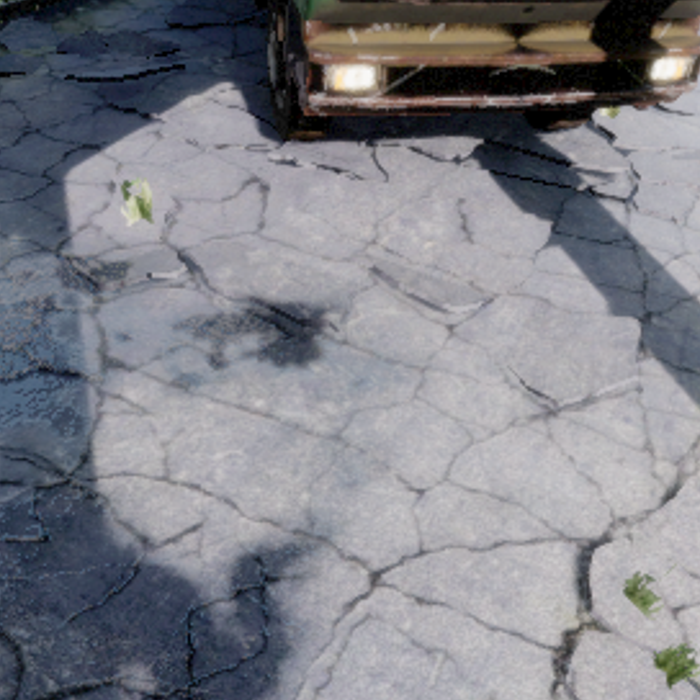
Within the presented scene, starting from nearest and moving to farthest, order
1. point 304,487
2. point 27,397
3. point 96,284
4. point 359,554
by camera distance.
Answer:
point 359,554 < point 304,487 < point 27,397 < point 96,284

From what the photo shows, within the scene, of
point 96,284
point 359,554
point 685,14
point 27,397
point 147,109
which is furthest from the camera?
point 147,109

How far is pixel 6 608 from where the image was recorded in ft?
11.8

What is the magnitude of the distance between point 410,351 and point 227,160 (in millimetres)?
2741

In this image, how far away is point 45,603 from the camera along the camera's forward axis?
3.64 metres

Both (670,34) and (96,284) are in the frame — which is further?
(670,34)

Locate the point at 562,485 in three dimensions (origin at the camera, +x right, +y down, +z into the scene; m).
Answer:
(1.14, 0.74, 4.40)

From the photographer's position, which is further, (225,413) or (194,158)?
(194,158)

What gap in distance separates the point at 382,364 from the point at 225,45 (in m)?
5.28

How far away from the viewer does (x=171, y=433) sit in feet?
14.8

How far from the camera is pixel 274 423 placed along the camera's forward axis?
461cm

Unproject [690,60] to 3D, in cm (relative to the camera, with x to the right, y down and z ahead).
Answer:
(243, -205, 599)

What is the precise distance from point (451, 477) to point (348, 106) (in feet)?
9.06

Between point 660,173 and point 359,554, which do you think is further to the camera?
point 660,173

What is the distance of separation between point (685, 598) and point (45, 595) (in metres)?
2.99

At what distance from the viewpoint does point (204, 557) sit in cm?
389

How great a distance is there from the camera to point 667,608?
379 centimetres

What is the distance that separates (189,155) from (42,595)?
14.0 feet

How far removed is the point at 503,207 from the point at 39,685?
4.80 metres

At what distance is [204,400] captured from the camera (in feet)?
15.5

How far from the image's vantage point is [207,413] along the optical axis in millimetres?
4643

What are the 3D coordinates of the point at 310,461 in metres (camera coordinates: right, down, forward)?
(-0.22, 0.61, 4.41)

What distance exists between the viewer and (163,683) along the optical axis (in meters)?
3.39
